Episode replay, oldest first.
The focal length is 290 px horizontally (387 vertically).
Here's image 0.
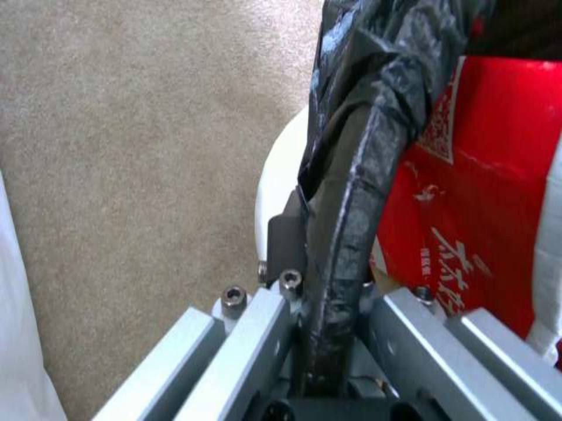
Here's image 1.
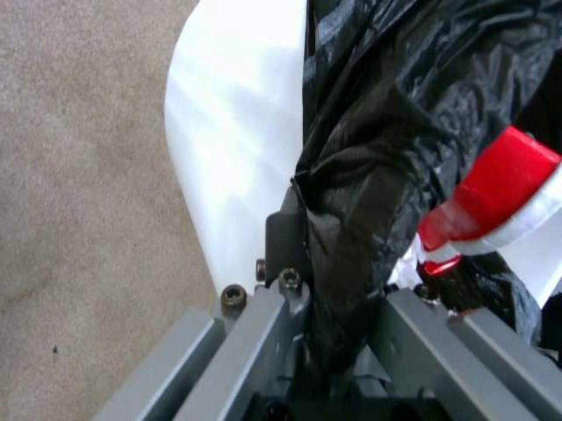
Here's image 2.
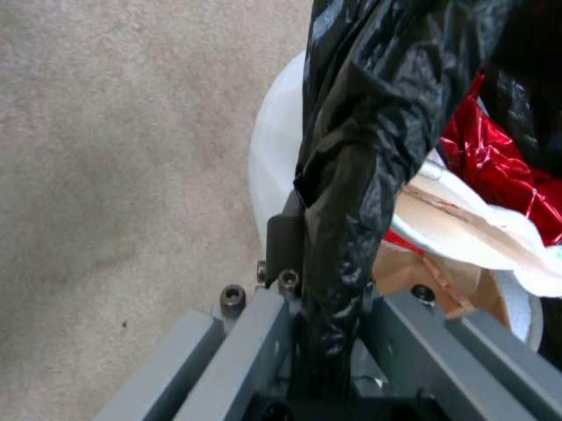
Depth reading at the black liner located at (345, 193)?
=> Its depth is about 75 mm.
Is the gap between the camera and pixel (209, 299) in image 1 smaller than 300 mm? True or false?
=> False
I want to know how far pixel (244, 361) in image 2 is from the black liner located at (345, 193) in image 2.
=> Close to 40 mm.
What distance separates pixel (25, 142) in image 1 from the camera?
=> The camera is 381 mm from pixel (25, 142) in image 1.
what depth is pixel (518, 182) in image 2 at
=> About 167 mm from the camera.
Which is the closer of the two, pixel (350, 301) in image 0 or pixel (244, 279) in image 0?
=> Pixel (350, 301) in image 0, by the look of it.
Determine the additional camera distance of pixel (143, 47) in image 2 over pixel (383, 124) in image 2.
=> Around 325 mm, I think.
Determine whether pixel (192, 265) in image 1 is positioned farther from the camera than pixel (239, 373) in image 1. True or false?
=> True
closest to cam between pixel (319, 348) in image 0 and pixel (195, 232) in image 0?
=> Pixel (319, 348) in image 0 is closer to the camera.
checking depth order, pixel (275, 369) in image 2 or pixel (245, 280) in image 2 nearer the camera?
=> It looks like pixel (275, 369) in image 2 is nearer.
